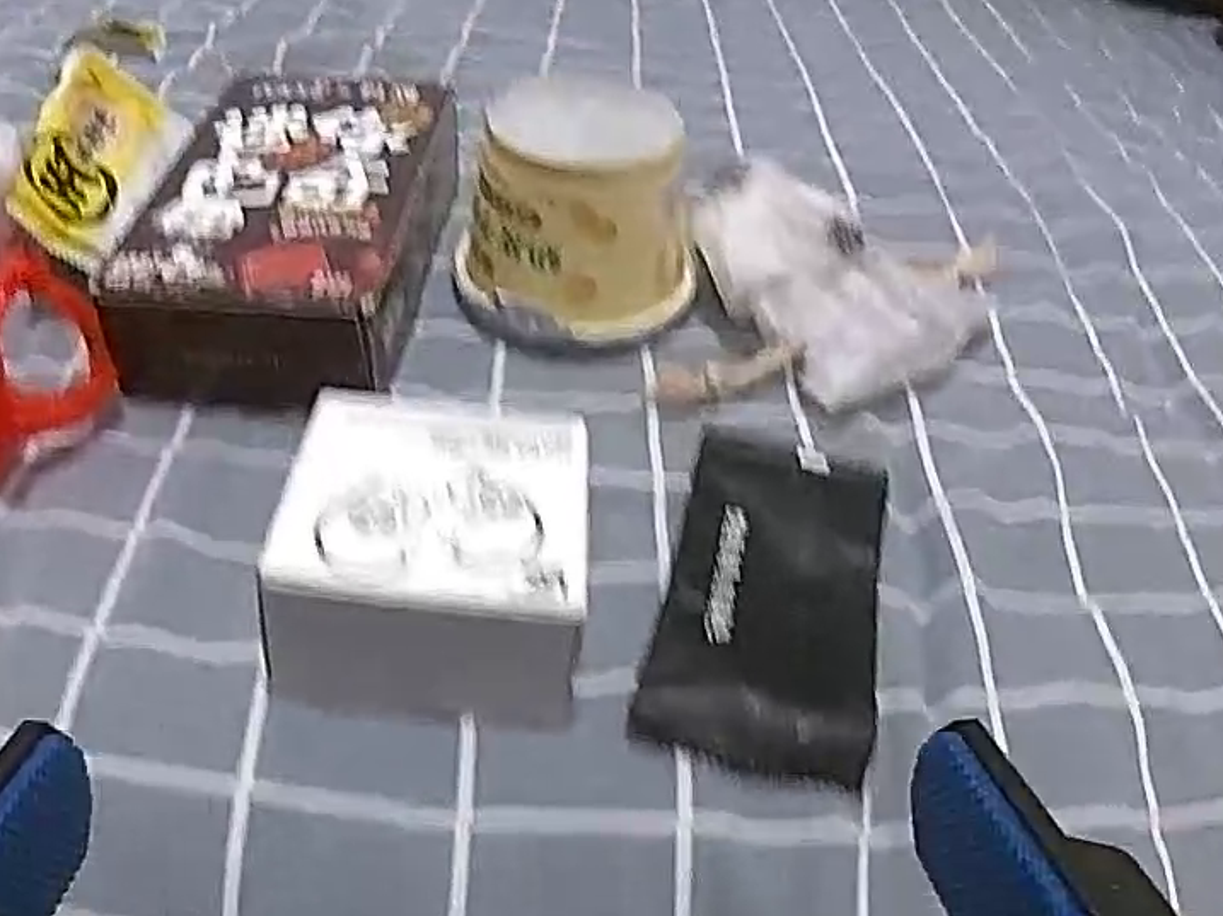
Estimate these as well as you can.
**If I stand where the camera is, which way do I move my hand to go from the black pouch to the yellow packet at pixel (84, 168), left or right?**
left

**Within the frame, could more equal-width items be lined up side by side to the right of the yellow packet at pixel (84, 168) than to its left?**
yes

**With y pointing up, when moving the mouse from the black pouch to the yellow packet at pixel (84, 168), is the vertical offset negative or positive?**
positive

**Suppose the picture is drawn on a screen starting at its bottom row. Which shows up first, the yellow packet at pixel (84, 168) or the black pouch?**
the black pouch

